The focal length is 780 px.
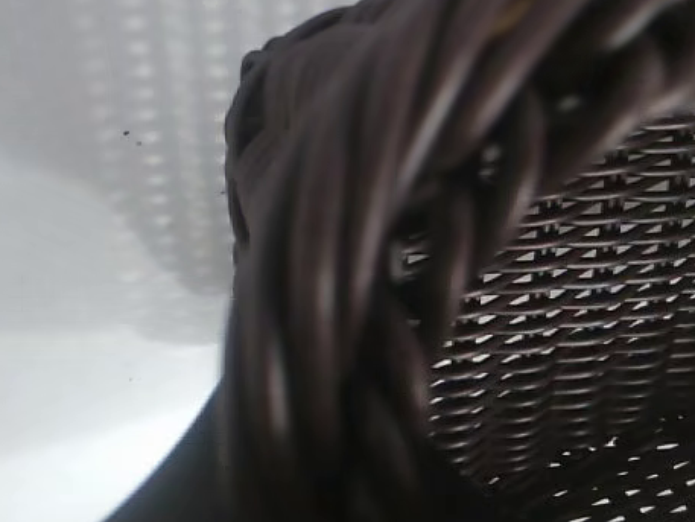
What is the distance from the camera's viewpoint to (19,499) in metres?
0.227

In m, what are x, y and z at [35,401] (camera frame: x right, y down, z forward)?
(-0.087, 0.039, 0.218)

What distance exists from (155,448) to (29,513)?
0.040 metres

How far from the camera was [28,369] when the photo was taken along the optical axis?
21.4cm

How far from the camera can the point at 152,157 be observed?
20.7 centimetres

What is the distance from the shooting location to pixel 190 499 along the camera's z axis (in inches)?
3.03

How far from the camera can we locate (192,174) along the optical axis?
213 millimetres

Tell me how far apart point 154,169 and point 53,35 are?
0.042 m

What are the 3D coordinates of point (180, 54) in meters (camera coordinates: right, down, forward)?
(-0.043, -0.054, 0.200)

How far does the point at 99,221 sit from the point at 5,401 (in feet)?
0.187

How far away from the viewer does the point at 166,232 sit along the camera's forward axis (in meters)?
0.216

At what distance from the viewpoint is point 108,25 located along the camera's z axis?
0.190 meters

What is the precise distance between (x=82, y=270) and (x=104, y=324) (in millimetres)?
18

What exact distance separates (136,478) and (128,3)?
0.140 m

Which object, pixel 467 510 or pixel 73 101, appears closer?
pixel 467 510

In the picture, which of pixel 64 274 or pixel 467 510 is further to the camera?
pixel 64 274

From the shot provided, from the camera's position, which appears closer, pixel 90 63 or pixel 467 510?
pixel 467 510

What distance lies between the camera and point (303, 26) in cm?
20.7

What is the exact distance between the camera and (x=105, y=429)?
23.1 cm

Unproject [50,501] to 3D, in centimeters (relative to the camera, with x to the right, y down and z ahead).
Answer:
(-8.8, 7.1, 23.2)
